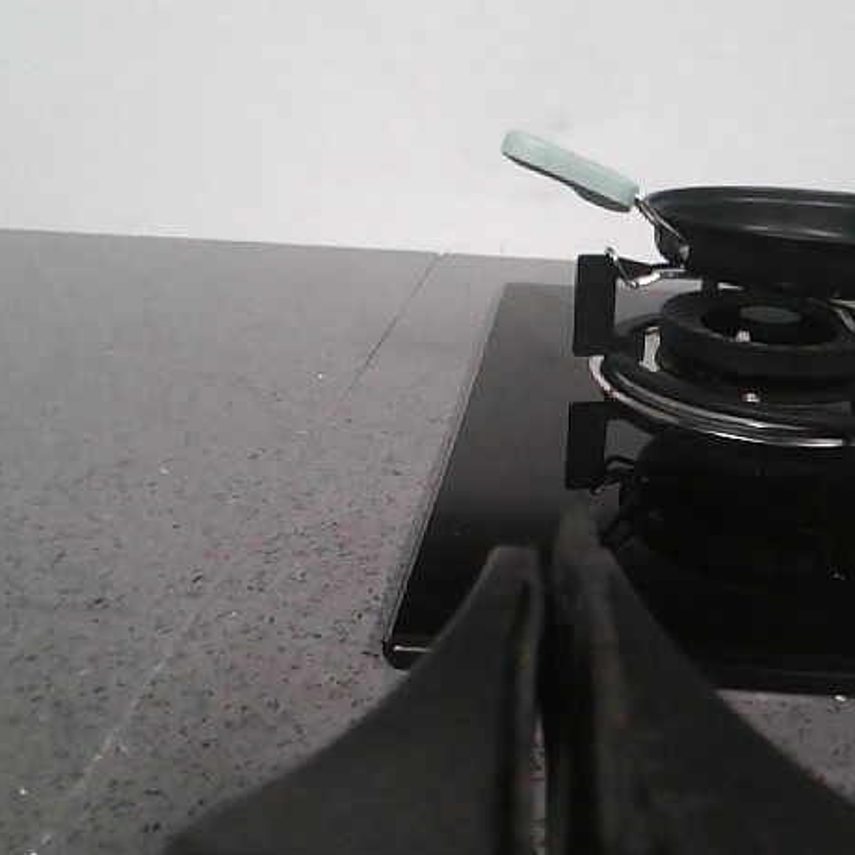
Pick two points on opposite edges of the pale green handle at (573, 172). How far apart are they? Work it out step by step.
Actual size ≈ 6.4 cm
Opposite edges: (504, 137), (635, 203)
Size in the image = √((635 − 504)² + (203 − 137)²) = 147 px
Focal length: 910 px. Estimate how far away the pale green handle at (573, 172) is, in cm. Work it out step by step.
Distance from the camera = focal length × actual size ÷ size in the image = 910 × 6.4 ÷ 147 = 39.6 cm
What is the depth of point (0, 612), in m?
0.275
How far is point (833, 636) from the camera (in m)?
0.274
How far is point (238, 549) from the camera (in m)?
0.311
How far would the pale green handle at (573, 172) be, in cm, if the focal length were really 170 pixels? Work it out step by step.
Distance from the camera = focal length × actual size ÷ size in the image = 170 × 6.4 ÷ 147 = 7.4 cm
